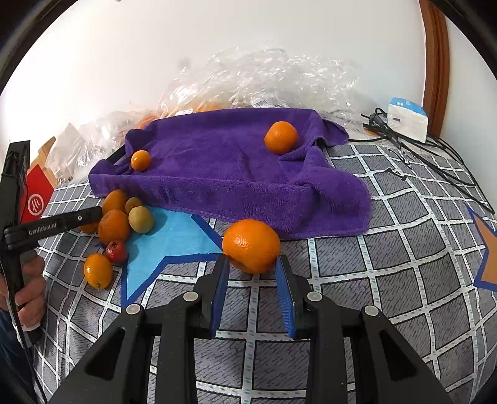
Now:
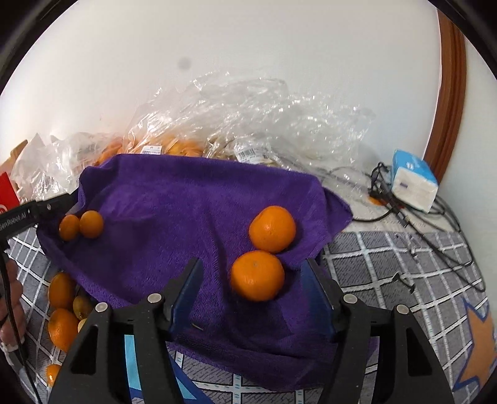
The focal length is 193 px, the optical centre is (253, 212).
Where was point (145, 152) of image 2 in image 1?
[179, 114]
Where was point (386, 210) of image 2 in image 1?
[381, 137]
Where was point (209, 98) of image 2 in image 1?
[226, 69]
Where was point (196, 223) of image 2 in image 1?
[226, 147]
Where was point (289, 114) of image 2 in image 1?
[291, 74]
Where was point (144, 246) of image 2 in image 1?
[187, 165]
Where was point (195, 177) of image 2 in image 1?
[222, 124]
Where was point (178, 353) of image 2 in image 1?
[211, 219]
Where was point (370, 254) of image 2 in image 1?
[363, 156]
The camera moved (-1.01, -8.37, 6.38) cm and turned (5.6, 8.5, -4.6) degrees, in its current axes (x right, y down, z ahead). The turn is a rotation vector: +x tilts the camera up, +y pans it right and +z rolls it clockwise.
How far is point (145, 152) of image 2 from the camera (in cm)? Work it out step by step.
Same point in image 1: (179, 114)
Lens distortion: too large to triangulate
Depth by eye ≈ 29.0 cm
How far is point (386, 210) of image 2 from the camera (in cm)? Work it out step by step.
Same point in image 1: (381, 137)
Lens distortion: too large to triangulate
Depth by eye ≈ 24.2 cm
